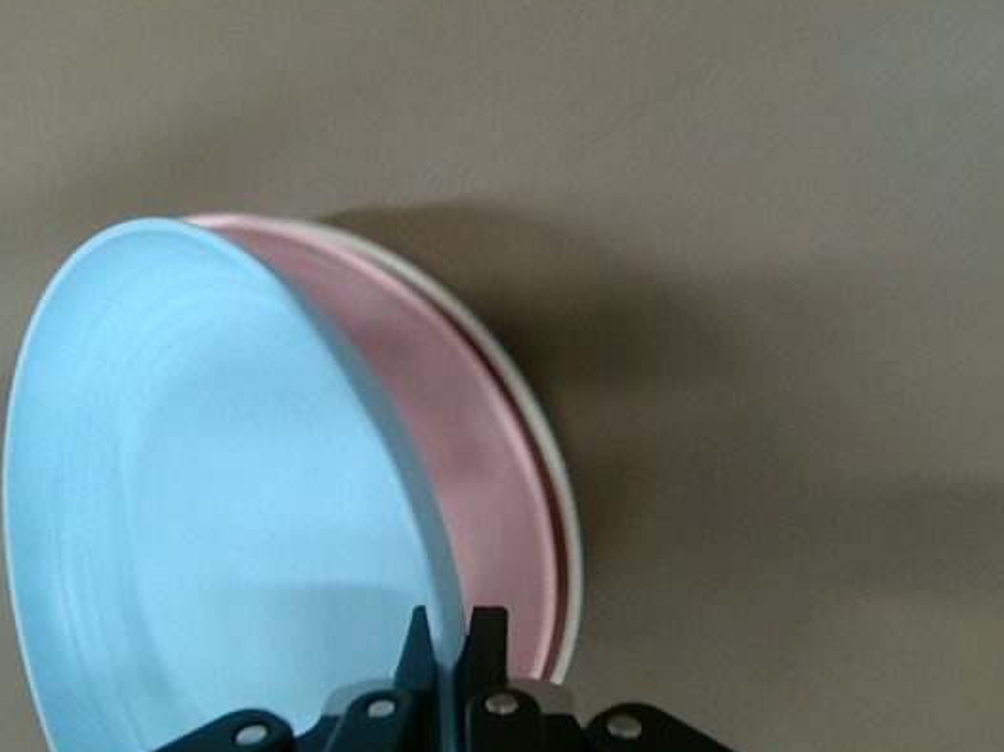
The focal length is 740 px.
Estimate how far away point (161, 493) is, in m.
0.225
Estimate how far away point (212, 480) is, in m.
0.214
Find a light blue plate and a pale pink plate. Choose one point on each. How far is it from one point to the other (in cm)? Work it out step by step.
Light blue plate: pixel (220, 529), depth ≈ 21.6 cm
Pale pink plate: pixel (466, 424), depth ≈ 21.0 cm
Offset in the image plane ≈ 7.9 cm
Depth offset = 21.6 - 21.0 = 0.6 cm
Straight-line distance = √(offset in the image plane² + depth offset²) = √(7.9² + 0.6²) = 7.9 cm
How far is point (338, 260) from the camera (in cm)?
22.1
